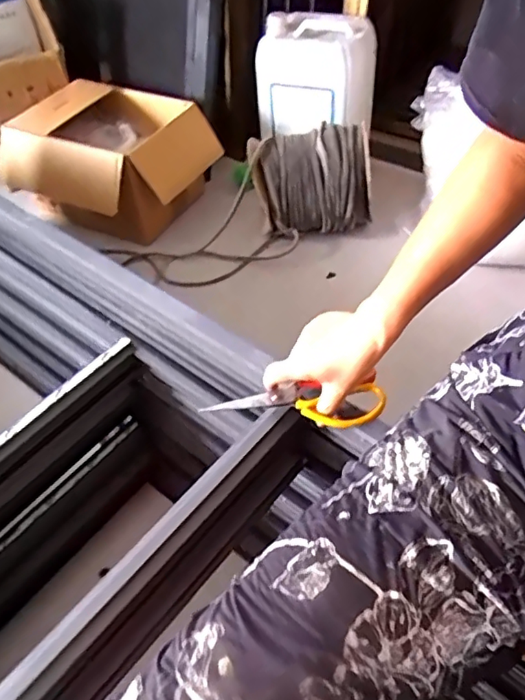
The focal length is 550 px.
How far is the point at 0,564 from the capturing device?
80.3 cm

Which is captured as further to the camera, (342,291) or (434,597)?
(342,291)

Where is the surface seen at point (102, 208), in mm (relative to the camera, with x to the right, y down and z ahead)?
(-389, -344, 1341)

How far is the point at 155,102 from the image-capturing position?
5.297 feet

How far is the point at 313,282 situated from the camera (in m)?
1.437

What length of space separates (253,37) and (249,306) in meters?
0.788

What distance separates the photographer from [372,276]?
4.752 ft

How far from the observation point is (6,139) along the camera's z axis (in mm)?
1386

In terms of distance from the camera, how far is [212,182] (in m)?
1.657

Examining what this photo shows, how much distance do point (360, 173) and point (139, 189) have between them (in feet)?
1.816

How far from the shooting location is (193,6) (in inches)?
55.03

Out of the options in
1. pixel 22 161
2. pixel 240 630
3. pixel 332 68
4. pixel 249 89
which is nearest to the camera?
pixel 240 630

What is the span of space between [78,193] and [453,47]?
4.663 ft

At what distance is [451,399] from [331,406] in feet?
0.521

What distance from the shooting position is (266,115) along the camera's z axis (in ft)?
4.940

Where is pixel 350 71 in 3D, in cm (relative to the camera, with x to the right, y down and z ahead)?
(21.7, -68.4, 135.3)

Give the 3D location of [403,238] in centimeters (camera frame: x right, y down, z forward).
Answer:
(37.4, -29.5, 146.5)

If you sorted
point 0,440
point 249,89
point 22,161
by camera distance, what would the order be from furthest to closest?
point 249,89 → point 22,161 → point 0,440

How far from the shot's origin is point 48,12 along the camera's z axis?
59.21 inches

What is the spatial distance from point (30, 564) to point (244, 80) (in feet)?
4.493

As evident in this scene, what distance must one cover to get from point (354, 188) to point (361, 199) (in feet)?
0.125

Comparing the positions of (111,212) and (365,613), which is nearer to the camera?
(365,613)

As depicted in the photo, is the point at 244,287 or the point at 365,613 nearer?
the point at 365,613
